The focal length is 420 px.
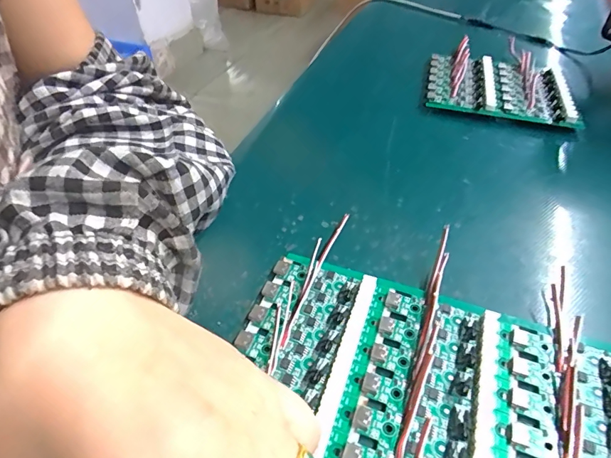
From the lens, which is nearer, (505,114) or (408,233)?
(408,233)

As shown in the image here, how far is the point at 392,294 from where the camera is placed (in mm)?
222

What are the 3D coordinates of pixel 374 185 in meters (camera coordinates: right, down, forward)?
(0.048, -0.030, 0.290)

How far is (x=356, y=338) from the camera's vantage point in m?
0.21

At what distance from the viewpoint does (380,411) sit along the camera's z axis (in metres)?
0.18

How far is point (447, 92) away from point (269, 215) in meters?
0.20

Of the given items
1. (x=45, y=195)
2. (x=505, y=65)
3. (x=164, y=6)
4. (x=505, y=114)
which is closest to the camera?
(x=45, y=195)

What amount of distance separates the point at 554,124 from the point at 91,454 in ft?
1.20

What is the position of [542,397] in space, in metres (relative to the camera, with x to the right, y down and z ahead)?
(0.105, 0.075, 0.187)

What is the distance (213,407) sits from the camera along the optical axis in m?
0.12

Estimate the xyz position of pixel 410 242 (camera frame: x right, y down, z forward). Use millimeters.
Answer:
(64, 8, 254)

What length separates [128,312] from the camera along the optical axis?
141 mm

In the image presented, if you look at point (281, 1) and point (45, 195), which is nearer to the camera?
point (45, 195)

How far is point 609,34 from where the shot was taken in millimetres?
376

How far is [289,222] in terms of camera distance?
10.48 inches

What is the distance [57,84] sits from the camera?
238 millimetres

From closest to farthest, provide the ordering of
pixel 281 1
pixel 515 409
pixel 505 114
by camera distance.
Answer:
pixel 515 409 < pixel 505 114 < pixel 281 1

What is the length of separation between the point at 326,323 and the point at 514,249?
12.9cm

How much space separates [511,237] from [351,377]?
0.14 metres

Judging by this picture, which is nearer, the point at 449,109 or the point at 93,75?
the point at 93,75

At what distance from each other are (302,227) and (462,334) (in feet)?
0.36

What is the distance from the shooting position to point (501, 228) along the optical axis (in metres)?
0.27

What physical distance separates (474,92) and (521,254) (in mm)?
170
